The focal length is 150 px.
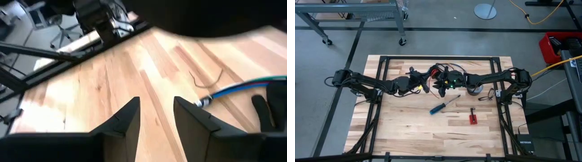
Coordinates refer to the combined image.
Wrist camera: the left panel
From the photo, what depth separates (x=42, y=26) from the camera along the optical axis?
2.095 meters

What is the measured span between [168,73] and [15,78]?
0.510 meters

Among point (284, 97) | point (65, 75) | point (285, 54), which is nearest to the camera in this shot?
point (284, 97)

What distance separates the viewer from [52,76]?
0.505 meters

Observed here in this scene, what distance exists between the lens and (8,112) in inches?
18.51

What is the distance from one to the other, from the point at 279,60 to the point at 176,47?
21.0 centimetres

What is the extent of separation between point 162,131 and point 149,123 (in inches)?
1.19

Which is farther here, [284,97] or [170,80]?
[170,80]

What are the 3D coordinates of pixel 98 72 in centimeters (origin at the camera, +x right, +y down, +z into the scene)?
(-13.4, -2.4, 43.9)

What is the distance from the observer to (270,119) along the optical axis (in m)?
0.206

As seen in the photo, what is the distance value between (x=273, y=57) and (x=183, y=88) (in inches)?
7.22

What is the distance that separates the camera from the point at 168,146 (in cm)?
24.6

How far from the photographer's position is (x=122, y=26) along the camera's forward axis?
1.652 ft

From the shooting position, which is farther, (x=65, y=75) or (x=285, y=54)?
(x=65, y=75)

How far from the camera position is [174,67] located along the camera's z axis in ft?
1.147

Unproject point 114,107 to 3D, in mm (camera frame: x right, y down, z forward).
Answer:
(-66, 63, 337)

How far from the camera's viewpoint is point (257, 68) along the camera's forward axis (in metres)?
0.276
